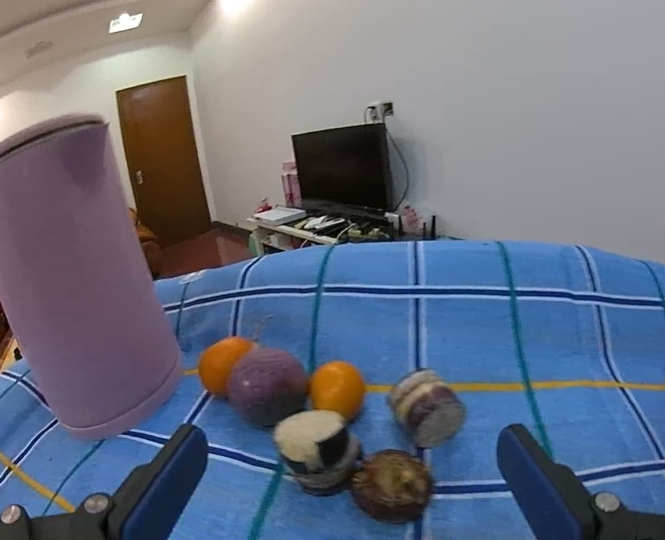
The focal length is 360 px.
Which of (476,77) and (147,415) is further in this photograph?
(476,77)

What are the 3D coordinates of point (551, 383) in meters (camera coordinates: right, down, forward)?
(0.152, 0.073, 0.201)

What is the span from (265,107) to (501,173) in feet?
6.538

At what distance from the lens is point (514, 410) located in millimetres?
190

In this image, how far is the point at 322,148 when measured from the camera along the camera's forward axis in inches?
76.24

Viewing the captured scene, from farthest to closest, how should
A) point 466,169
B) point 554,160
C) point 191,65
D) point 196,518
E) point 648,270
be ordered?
1. point 191,65
2. point 466,169
3. point 554,160
4. point 648,270
5. point 196,518

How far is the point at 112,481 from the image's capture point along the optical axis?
16.7cm

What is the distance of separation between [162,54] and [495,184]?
4.222 metres

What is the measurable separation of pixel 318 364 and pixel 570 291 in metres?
0.215

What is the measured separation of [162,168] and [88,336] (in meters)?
4.306

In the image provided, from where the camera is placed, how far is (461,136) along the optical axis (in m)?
1.383

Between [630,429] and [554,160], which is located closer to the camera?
[630,429]

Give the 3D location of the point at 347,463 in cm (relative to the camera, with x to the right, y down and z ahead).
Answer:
(0.7, 9.4, 15.4)

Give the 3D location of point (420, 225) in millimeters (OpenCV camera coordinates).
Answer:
(396, -209, 1580)

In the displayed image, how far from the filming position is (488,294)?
0.261m

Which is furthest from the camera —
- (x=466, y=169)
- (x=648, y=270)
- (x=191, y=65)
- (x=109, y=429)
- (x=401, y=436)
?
(x=191, y=65)

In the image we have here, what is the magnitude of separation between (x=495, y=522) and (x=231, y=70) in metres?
3.578

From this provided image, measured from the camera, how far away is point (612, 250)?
3.212 feet

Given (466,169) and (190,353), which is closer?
(190,353)

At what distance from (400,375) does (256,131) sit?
2.960 m

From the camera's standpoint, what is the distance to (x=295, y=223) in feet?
6.922

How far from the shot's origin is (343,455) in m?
0.153

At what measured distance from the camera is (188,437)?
0.092 m
